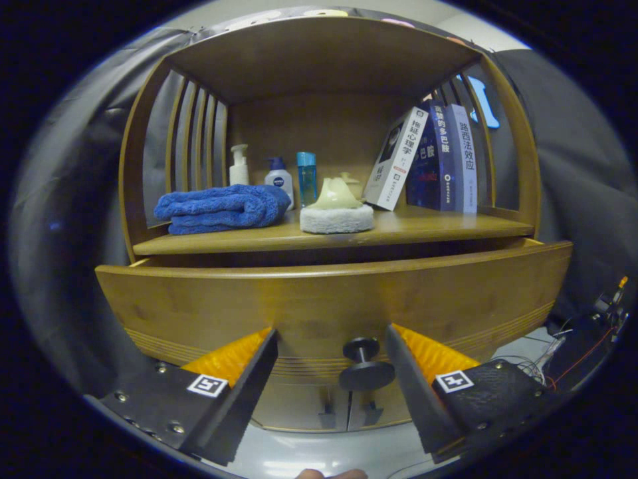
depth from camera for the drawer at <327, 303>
About 13.8 cm from the camera.
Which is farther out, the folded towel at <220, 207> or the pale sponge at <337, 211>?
The more distant is the folded towel.
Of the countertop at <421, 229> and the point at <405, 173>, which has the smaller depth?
The closer one is the countertop at <421, 229>.
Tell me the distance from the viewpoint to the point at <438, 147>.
32.5 cm from the camera.
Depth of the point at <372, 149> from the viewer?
49.9 cm from the camera.
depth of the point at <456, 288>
Close to 13.5 cm.
